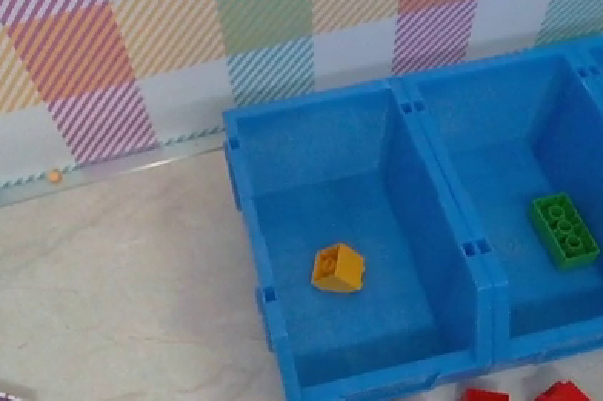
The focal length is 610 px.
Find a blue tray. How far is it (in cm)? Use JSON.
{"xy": [420, 169], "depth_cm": 47.4}
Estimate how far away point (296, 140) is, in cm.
53.0
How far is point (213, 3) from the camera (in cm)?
52.7
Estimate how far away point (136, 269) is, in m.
0.556
